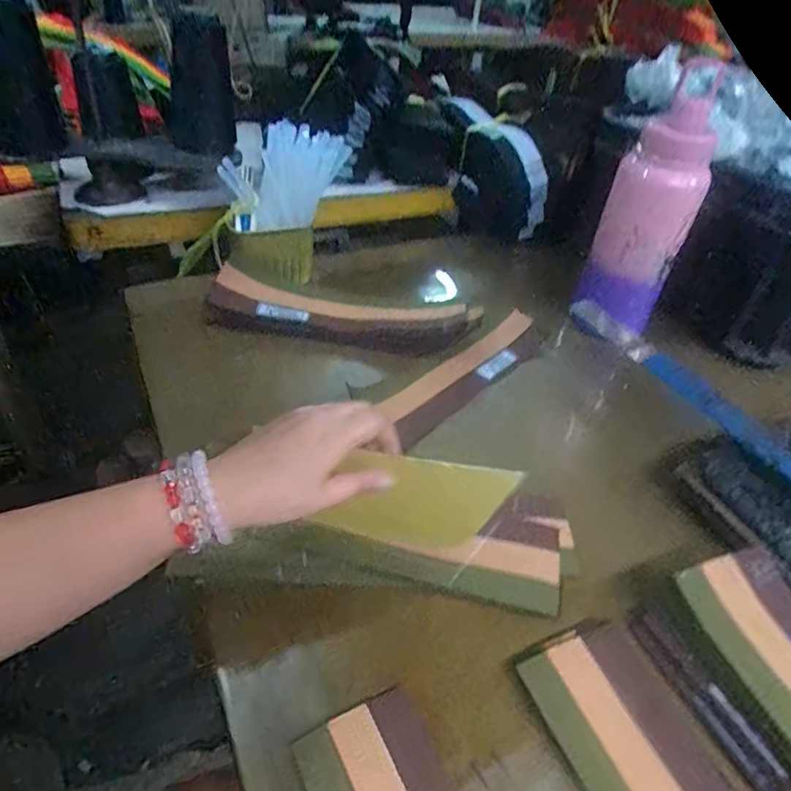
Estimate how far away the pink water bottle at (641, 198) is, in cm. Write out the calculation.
Endpoints: (717, 59), (600, 315)
Real size ≈ 30.7 cm
Size in the image = √((717 − 600)² + (315 − 59)²) = 281 px
Focal length ≈ 560 px
Distance = focal length × real size / size in the image = 560 × 30.7 / 281 = 61.2 cm
